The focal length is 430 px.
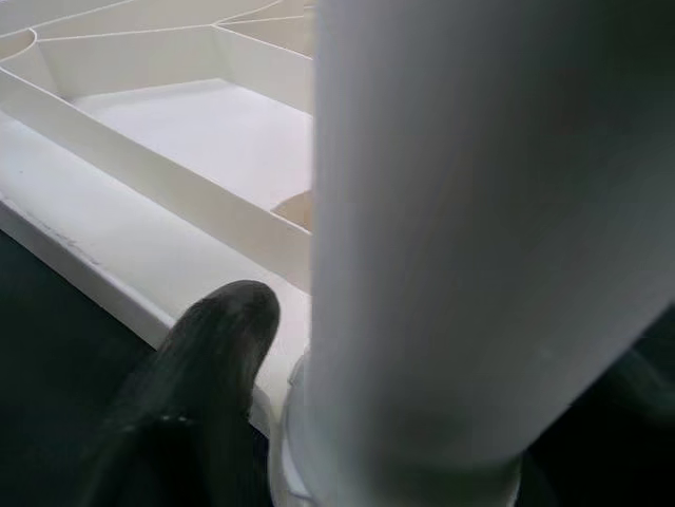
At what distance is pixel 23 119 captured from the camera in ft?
0.698

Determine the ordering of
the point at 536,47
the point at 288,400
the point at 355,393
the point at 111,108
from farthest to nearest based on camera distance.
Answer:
the point at 111,108, the point at 288,400, the point at 355,393, the point at 536,47

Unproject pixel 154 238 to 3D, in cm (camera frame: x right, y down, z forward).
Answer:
(-7.1, -0.4, 16.4)

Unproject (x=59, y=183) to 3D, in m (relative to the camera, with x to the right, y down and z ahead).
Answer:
(-0.121, -0.029, 0.185)

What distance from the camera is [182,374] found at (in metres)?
0.059

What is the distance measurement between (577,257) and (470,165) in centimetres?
1.6

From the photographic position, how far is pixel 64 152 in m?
0.202

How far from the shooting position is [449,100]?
4.1cm

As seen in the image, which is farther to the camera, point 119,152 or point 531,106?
point 119,152

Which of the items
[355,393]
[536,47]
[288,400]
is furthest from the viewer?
[288,400]

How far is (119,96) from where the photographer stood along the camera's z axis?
24.6cm

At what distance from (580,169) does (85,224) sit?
0.575 feet

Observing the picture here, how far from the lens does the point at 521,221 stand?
0.148ft

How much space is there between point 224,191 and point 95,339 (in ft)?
0.209

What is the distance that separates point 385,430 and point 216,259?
0.115 m

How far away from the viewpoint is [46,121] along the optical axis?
0.202 metres

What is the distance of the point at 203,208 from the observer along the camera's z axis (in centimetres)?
16.1

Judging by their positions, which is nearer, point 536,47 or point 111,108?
point 536,47

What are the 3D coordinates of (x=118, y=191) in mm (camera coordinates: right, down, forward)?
(-95, -25, 184)

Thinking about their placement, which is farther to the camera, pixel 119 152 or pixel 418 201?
pixel 119 152

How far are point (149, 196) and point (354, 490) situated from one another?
6.01 inches

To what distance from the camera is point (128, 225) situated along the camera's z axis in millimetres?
168

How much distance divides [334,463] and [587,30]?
6.5cm
